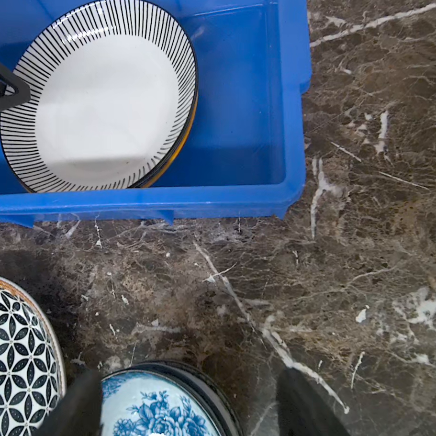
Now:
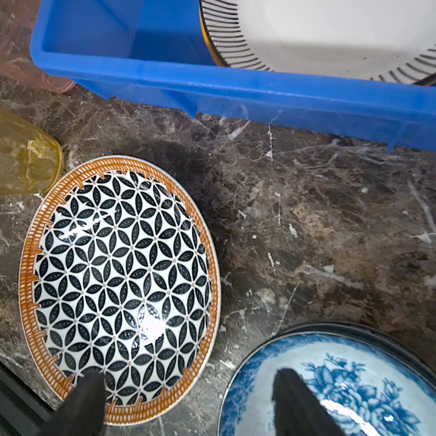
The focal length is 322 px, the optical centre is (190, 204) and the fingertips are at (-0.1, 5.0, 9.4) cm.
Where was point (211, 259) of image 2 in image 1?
[55, 345]
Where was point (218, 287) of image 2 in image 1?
[61, 368]
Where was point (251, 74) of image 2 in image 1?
[41, 195]
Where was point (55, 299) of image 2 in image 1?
out of view
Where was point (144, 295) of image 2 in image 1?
[6, 401]
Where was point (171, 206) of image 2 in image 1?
[19, 307]
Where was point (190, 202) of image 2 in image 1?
[30, 300]
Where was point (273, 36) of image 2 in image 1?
[64, 159]
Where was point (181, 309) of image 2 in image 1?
[41, 402]
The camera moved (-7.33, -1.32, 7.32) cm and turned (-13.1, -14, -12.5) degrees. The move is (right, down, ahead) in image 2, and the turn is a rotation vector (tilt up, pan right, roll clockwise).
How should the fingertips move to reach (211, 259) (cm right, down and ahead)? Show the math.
Match in image 1: (55, 345)
Lens distortion: small
With the camera's turn undone = (55, 345) rotated by (13.1, 14, 12.5) degrees = (129, 238)
Parallax in x = 129 − 211 = -82 px
Pixels from centre = 129 − 190 = -61 px
Depth = (focal length × move right − pixels from centre × move ahead) ÷ parallax = (322 × (-7.33) − (-61) × 7.32) ÷ (-82) = (-2360.26 − (-446.52)) ÷ (-82) = -1913.74 ÷ (-82) = 23.3 cm
Right of the camera ≈ 1.5 cm
Down from the camera ≈ 3.7 cm
From the fingertips = (right, down, depth) − fingertips = (1.5, 3.7, 23.3) − (-0.1, 5.0, 9.4) = (1.6, -1.3, 13.9) cm
If I closed now, would that point be between the fingertips? no
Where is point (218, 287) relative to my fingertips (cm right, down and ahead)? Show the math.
Match in image 1: (61, 368)
Lens distortion: small
With the camera's turn undone = (61, 368) rotated by (13.1, 14, 12.5) degrees = (131, 257)
Parallax in x = 131 − 218 = -87 px
Pixels from centre = 131 − 190 = -59 px
Depth = (focal length × move right − pixels from centre × move ahead) ÷ parallax = (322 × (-7.33) − (-59) × 7.32) ÷ (-87) = (-2360.26 − (-431.88)) ÷ (-87) = -1928.38 ÷ (-87) = 22.2 cm
Right of the camera ≈ 1.9 cm
Down from the camera ≈ 5.4 cm
From the fingertips = (right, down, depth) − fingertips = (1.9, 5.4, 22.2) − (-0.1, 5.0, 9.4) = (2.0, 0.4, 12.8) cm
If I closed now, would that point be between the fingertips? no
